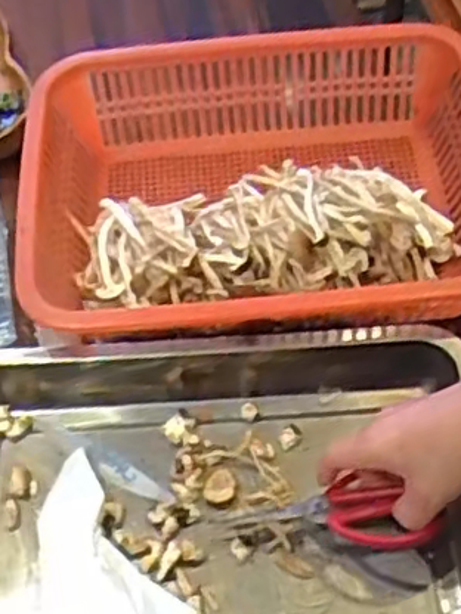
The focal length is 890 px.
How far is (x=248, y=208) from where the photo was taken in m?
0.69

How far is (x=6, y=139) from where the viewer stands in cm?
83.0

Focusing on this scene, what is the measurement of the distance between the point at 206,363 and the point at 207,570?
0.512ft

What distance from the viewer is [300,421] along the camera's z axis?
0.67 m

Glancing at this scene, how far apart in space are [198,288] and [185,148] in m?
0.22

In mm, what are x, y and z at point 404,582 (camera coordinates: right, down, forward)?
(116, 185, 600)

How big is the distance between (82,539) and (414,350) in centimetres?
27.7

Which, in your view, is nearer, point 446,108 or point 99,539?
point 99,539

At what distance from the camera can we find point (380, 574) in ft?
1.99

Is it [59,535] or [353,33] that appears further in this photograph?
[353,33]

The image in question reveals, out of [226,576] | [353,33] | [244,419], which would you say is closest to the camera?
[226,576]

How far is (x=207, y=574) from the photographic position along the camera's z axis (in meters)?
0.61

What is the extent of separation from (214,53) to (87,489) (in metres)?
0.39

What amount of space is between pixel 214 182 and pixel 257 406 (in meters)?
0.23

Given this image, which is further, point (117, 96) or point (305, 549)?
point (117, 96)

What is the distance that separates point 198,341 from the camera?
0.67 meters

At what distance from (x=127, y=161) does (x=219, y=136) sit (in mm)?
90

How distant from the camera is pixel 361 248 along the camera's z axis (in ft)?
2.20

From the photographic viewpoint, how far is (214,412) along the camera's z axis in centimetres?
67.9

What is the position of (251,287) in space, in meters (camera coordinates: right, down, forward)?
(0.016, -0.015, 0.660)

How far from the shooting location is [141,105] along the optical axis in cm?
81.7

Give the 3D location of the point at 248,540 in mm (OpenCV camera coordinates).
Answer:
(13, 162, 622)

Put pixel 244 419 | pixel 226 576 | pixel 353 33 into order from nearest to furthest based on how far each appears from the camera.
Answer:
pixel 226 576 → pixel 244 419 → pixel 353 33
